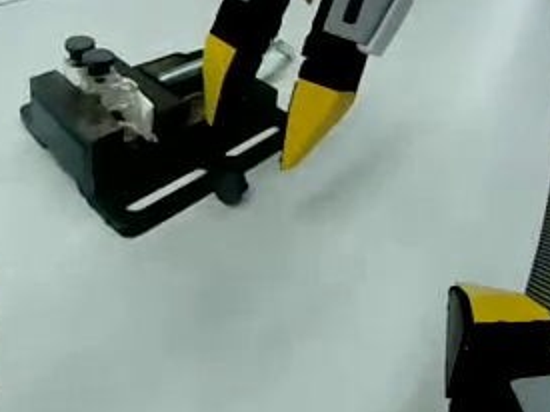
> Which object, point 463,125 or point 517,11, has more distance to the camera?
point 517,11
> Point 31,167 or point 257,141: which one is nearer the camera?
point 31,167
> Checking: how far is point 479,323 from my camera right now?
10.6 cm
